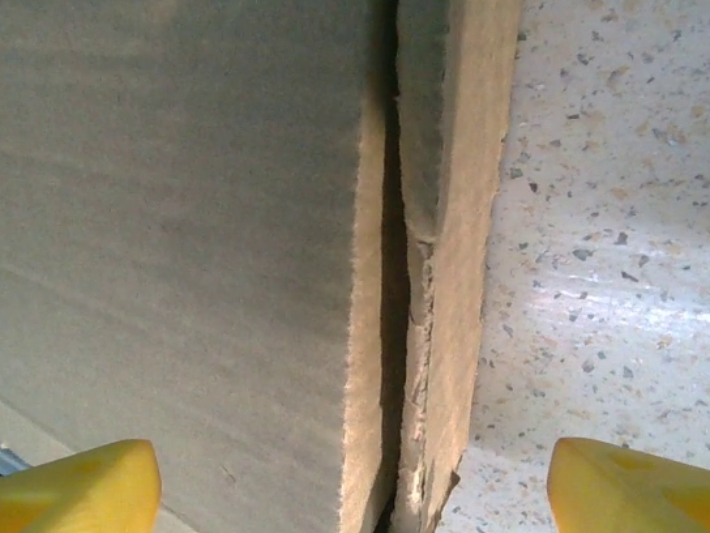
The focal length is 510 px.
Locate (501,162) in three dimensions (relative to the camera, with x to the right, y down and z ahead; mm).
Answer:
(37, -26, 131)

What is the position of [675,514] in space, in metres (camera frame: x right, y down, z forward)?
(0.041, 0.032, 0.065)

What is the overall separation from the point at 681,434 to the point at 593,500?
78 mm

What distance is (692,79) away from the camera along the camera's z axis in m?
0.104

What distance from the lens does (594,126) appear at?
117 millimetres

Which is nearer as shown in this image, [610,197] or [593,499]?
[593,499]

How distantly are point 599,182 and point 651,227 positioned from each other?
16 mm

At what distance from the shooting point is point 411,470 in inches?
4.65

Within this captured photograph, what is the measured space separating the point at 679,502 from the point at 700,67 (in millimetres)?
82

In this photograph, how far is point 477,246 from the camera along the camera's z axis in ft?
0.417

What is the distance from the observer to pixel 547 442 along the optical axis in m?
0.161

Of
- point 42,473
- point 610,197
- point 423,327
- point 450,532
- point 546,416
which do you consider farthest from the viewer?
point 450,532

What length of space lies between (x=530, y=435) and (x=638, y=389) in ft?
0.127

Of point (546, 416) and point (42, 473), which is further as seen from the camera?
point (546, 416)

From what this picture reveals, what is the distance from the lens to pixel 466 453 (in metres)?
0.182

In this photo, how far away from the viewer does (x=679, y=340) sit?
127 mm

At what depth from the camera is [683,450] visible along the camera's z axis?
139 millimetres

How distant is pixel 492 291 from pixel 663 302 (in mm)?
43

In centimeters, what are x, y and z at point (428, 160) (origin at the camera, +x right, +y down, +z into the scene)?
(1.2, -1.7, 8.4)

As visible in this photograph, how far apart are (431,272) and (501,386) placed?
0.270 ft

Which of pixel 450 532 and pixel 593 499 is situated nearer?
pixel 593 499

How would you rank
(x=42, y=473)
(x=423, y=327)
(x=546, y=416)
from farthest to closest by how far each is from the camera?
(x=546, y=416), (x=423, y=327), (x=42, y=473)

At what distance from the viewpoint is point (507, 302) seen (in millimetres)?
147
